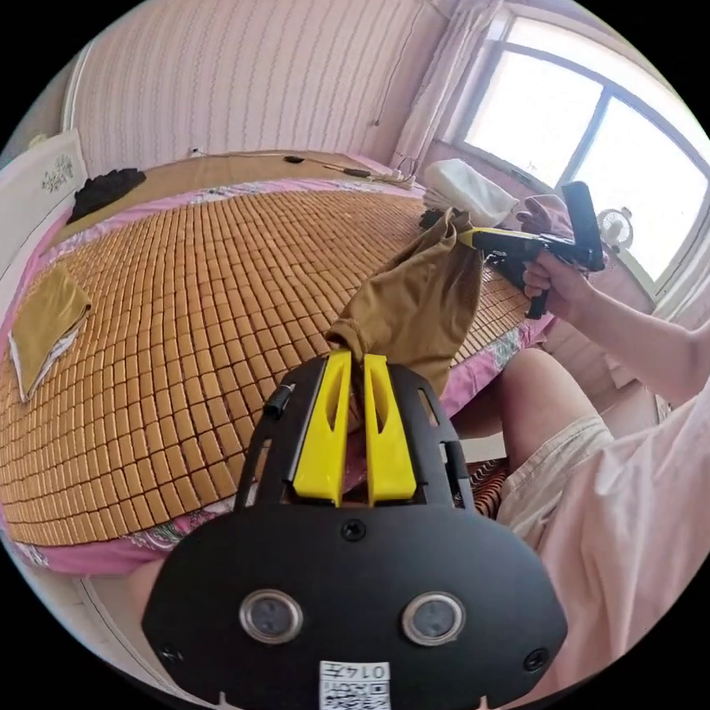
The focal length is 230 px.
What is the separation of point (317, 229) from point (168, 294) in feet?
1.361

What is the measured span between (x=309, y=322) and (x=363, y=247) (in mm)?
319

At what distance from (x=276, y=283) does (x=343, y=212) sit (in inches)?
17.49

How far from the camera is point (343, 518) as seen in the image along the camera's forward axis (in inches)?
1.92

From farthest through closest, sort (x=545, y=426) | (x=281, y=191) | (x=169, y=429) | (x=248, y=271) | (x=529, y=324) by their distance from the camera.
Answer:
(x=281, y=191)
(x=529, y=324)
(x=248, y=271)
(x=545, y=426)
(x=169, y=429)

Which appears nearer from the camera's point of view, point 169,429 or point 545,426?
point 169,429

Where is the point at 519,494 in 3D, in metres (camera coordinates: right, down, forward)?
(0.222, 0.192, 0.229)

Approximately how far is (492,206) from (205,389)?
3.010 ft

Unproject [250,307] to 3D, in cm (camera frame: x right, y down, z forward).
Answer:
(-18.0, -8.0, 36.9)

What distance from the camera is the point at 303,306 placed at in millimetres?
400

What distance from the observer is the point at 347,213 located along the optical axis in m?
0.691

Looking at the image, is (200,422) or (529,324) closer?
(200,422)

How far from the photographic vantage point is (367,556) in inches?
1.60

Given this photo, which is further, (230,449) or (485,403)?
(485,403)

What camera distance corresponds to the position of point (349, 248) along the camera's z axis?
554 mm

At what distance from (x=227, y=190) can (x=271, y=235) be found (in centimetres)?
45.3

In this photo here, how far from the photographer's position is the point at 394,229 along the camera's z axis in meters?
0.693

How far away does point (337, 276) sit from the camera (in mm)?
468

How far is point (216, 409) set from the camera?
0.864ft

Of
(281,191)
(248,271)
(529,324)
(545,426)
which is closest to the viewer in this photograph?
(545,426)

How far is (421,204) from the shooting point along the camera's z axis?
0.980m

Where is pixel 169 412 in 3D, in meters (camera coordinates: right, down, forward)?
(-0.247, 0.077, 0.242)

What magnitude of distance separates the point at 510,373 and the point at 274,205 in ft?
2.740
